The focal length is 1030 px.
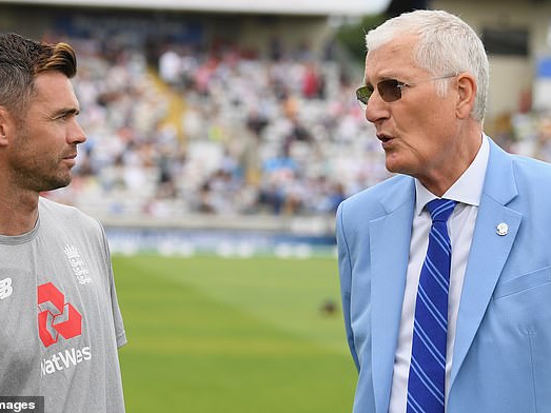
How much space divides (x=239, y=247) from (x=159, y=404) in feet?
42.5

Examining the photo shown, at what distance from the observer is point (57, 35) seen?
34006mm

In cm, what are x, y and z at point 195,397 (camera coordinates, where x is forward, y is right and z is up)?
(979, -76, -181)

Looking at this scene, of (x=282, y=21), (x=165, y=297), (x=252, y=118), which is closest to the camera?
(x=165, y=297)

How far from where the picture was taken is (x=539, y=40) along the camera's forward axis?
32405 mm

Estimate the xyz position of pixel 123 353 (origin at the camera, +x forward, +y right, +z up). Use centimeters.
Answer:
(1191, -175, -170)

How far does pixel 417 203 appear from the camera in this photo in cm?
316

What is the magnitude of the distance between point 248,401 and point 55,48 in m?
7.09

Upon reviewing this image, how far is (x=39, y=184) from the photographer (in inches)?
119

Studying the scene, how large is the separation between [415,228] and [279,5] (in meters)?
31.9

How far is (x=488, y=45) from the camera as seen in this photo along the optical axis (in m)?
32.1

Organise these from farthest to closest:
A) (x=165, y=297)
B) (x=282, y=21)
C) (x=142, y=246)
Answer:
(x=282, y=21) > (x=142, y=246) > (x=165, y=297)

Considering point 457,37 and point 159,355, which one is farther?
point 159,355

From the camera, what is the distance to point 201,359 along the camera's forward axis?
457 inches

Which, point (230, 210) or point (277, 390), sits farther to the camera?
point (230, 210)

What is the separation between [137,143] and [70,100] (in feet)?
76.2

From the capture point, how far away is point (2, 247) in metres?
2.87

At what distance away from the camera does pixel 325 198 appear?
77.9 ft

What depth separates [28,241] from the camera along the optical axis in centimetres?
296

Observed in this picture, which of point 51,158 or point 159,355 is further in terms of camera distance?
point 159,355

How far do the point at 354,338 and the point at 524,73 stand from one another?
30.2m

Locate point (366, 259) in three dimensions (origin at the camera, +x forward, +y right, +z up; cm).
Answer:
(320, 28, -16)

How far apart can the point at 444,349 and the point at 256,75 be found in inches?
1128
